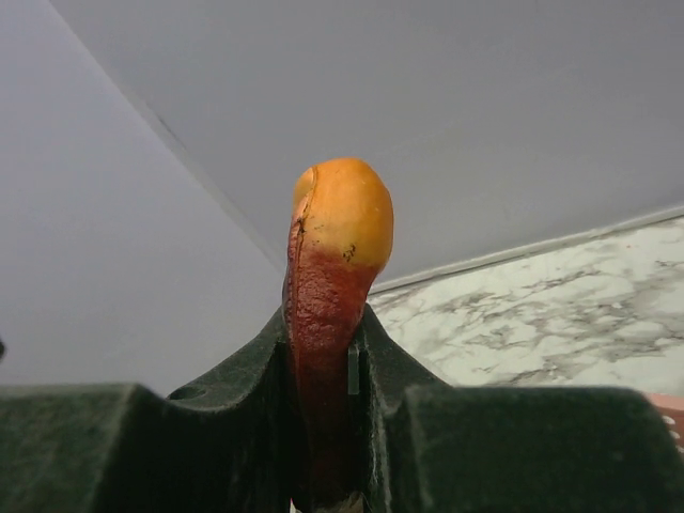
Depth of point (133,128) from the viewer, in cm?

approx. 75.2 cm

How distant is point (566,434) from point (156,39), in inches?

approx. 33.0 in

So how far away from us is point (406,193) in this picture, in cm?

approx. 71.6 cm

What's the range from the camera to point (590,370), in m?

approx. 0.440 m

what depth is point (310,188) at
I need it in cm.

approx. 11.4 cm

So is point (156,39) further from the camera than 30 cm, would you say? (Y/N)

Y

